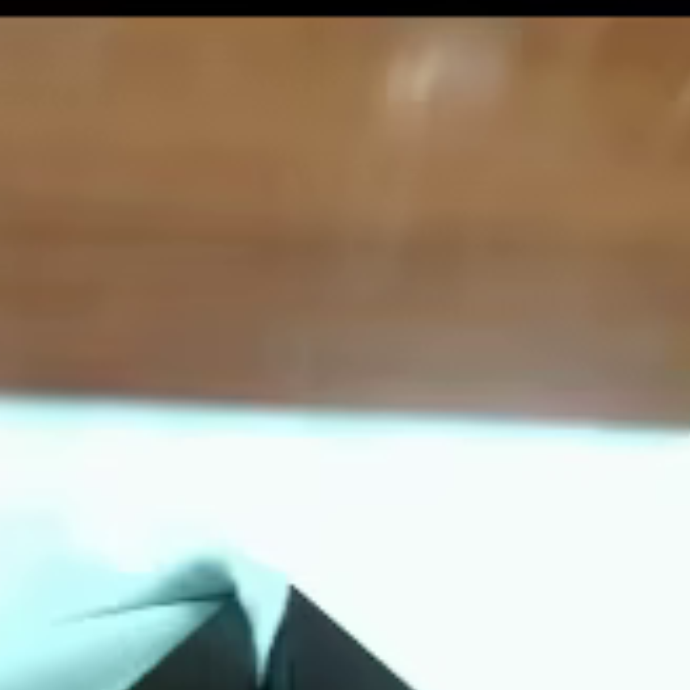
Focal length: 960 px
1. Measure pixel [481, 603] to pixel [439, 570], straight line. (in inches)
Around 1.0in.
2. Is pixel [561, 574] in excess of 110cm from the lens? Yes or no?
no
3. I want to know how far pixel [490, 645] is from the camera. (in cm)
47.5cm, roughly.
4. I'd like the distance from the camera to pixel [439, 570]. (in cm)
Roughly 49.3cm.
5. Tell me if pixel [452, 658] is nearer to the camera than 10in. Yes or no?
no
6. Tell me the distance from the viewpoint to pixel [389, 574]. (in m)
Roughly 0.488m.
